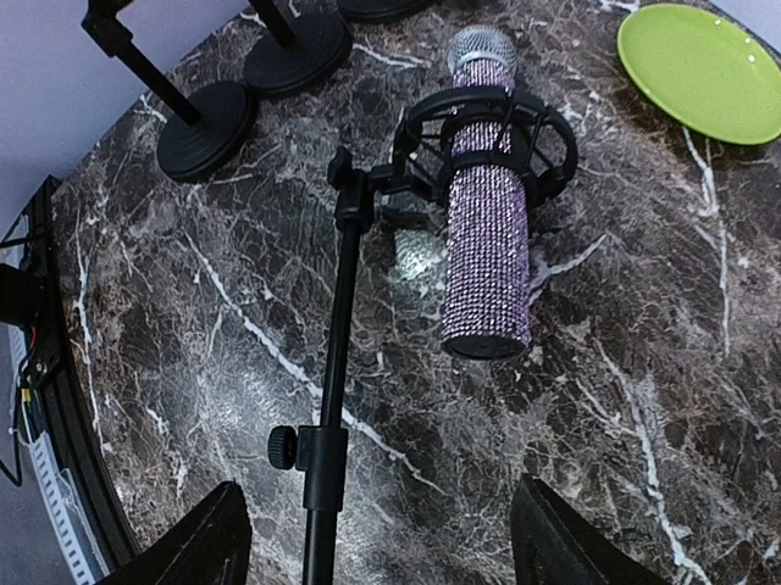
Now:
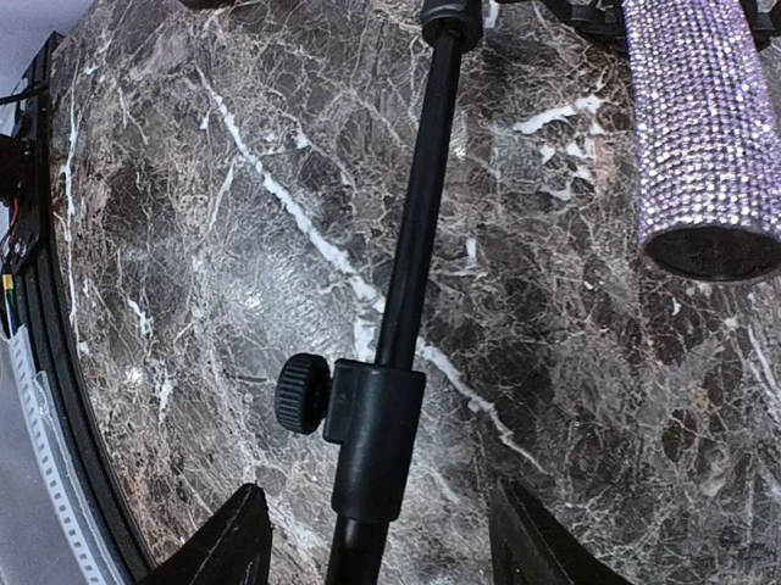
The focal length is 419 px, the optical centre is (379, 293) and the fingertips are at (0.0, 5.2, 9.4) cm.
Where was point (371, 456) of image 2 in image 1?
[322, 472]
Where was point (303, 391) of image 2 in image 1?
[282, 447]
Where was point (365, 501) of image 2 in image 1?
[321, 497]
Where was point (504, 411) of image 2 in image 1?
[412, 457]
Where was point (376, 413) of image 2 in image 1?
[322, 450]
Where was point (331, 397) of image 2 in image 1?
[297, 447]
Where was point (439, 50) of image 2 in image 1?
[346, 238]
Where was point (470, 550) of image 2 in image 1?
[407, 556]
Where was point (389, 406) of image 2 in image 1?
[329, 445]
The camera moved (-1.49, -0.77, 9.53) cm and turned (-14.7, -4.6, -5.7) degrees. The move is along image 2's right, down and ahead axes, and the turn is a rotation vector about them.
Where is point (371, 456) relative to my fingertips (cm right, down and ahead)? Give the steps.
In image 1: (322, 472)
Lens distortion: too large to triangulate
Estimated depth: about 9.5 cm
Right of the camera: about -0.2 cm
Down from the camera: about 3.9 cm
Offset = (right, down, depth) - fingertips = (-0.2, 3.9, 9.5) - (0.0, 5.2, 9.4) = (-0.2, -1.3, 0.1) cm
Would the fingertips close on that exact spot? maybe
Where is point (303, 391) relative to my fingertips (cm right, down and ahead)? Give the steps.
In image 1: (282, 447)
Lens distortion: too large to triangulate
Estimated depth: about 10.2 cm
Right of the camera = (x - centre x) * depth / focal length = (303 - 379) * 10.2 / 419 = -1.9 cm
Down from the camera = (y - centre y) * depth / focal length = (391 - 293) * 10.2 / 419 = 2.4 cm
Offset = (right, down, depth) - fingertips = (-1.9, 2.4, 10.2) - (0.0, 5.2, 9.4) = (-1.9, -2.8, 0.8) cm
Would the fingertips close on that exact spot? no
